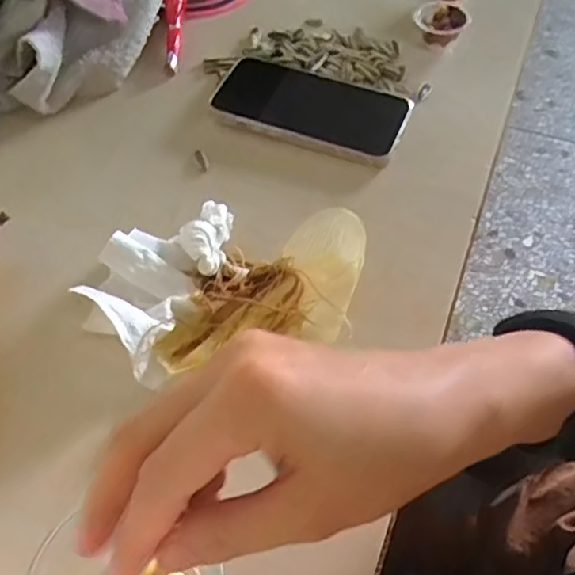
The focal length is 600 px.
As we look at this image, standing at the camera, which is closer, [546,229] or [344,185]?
[344,185]

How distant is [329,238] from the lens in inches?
14.69

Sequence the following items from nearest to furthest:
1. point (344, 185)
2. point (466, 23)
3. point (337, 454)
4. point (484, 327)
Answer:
1. point (337, 454)
2. point (344, 185)
3. point (466, 23)
4. point (484, 327)

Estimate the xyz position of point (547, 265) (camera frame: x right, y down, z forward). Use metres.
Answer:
(0.523, -0.044, 1.207)

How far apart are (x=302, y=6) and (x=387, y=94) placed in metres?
0.132

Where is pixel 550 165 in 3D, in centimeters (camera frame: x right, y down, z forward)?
(59.1, -27.4, 135.2)

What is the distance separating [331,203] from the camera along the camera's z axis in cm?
42.1

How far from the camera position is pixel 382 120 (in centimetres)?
47.1

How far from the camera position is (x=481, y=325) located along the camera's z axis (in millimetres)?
1129

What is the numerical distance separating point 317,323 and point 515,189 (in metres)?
1.087

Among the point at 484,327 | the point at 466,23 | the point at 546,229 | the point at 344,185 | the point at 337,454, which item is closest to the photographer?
the point at 337,454

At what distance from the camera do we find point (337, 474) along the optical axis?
187 mm

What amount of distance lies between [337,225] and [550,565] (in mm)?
298

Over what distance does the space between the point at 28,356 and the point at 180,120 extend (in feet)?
0.680

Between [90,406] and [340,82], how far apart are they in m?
0.302

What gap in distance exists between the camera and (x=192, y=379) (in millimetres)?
202

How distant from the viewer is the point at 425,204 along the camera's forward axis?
0.420 meters

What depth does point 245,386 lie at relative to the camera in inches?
7.08

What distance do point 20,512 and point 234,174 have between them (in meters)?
0.254

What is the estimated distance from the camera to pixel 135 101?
1.548ft

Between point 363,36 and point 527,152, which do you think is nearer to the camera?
point 363,36

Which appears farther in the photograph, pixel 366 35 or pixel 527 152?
pixel 527 152

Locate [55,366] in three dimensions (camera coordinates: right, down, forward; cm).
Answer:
(-13.7, 4.6, 35.3)
